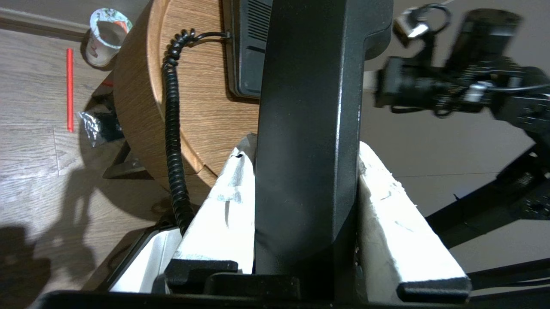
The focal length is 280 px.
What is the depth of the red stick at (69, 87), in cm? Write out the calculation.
True span ≈ 23.5 cm
Endpoints: (69, 48), (70, 131)
Apparent span = √((70 - 69)² + (131 - 48)²) = 83 px
Depth = focal length × true span / apparent span = 280 × 23.5 / 83 = 79.3 cm
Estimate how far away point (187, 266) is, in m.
0.07
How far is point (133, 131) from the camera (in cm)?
37.7
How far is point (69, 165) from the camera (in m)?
0.72
